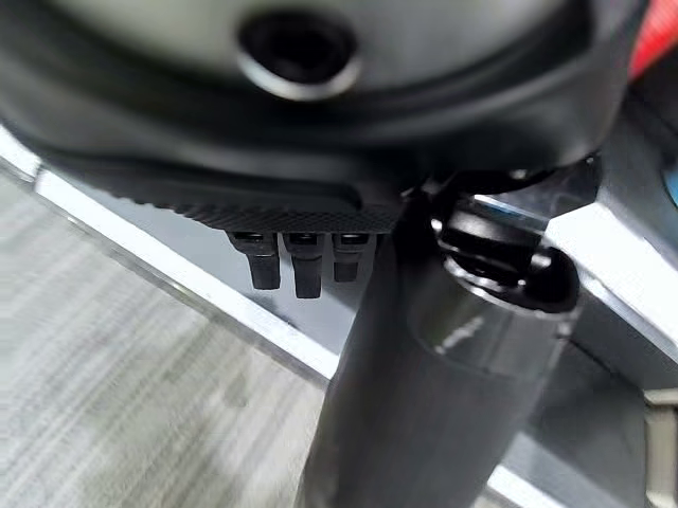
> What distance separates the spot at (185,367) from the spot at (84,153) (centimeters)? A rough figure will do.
60 cm
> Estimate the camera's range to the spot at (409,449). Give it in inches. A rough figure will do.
3 in
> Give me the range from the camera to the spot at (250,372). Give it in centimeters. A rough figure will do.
60 cm
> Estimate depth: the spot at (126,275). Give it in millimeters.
572 mm
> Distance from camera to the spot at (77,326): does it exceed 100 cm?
no
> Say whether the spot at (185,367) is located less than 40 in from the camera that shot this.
yes
